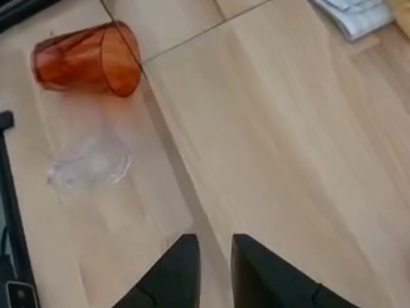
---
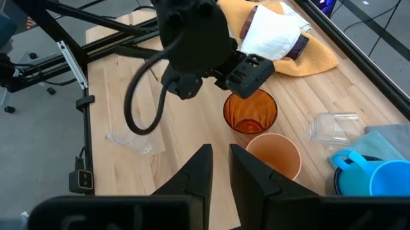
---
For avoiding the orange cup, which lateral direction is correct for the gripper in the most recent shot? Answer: left
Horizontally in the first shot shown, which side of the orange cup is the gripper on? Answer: right
